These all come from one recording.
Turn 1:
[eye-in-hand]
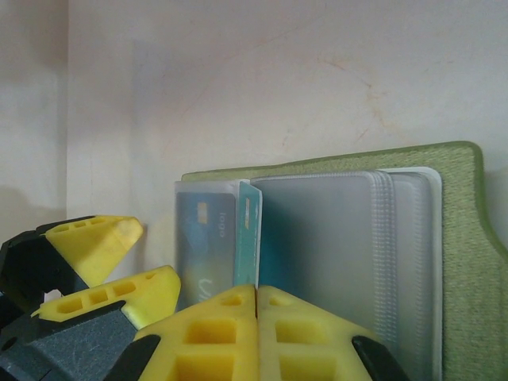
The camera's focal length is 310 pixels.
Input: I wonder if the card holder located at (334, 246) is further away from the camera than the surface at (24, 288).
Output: No.
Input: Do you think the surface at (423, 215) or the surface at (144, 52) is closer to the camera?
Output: The surface at (423, 215).
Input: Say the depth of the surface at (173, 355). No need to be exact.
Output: 6 centimeters.
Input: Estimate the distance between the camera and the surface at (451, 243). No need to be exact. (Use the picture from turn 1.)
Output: 8 centimeters.
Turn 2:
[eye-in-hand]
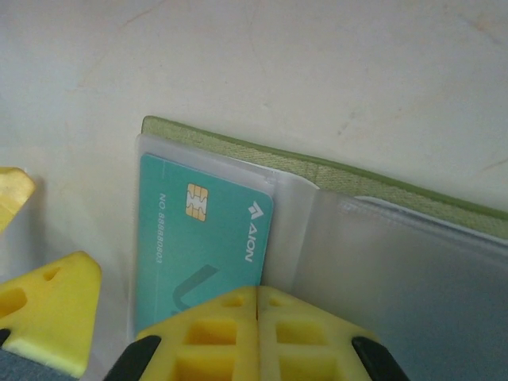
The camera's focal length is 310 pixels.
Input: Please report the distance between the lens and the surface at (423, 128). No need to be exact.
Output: 7 centimeters.
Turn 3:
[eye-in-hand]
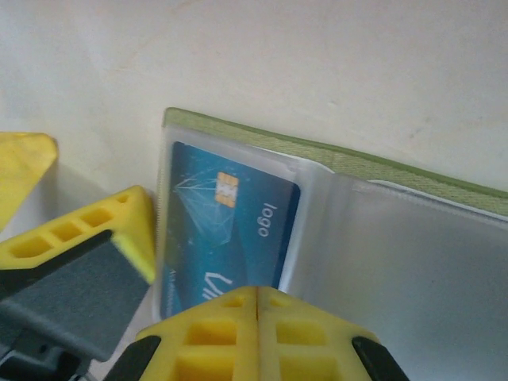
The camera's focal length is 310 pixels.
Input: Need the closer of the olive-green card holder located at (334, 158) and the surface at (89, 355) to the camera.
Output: The olive-green card holder located at (334, 158).
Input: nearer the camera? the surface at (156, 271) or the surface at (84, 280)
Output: The surface at (84, 280).
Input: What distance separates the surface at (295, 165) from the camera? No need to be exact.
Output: 10 centimeters.
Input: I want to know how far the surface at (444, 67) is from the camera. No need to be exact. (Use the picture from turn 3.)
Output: 8 centimeters.
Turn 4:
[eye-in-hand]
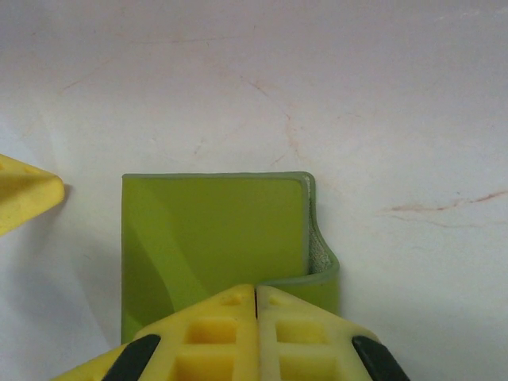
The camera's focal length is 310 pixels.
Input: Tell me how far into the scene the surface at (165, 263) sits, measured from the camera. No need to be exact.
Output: 11 centimeters.
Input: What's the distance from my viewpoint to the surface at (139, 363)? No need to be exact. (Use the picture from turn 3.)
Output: 6 centimeters.
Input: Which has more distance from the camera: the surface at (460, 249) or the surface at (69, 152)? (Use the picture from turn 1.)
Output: The surface at (69, 152).
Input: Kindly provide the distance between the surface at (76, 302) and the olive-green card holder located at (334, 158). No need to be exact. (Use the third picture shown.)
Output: 10 centimeters.
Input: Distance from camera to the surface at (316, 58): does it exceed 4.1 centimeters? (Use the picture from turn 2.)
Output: Yes.
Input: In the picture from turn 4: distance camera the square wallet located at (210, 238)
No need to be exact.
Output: 10 centimeters.
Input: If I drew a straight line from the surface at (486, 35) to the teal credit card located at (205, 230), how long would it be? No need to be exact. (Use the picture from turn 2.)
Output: 9 centimeters.
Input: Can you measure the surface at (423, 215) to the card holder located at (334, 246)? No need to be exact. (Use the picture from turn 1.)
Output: 3 centimeters.
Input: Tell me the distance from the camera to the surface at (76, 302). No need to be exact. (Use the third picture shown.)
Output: 10 centimeters.
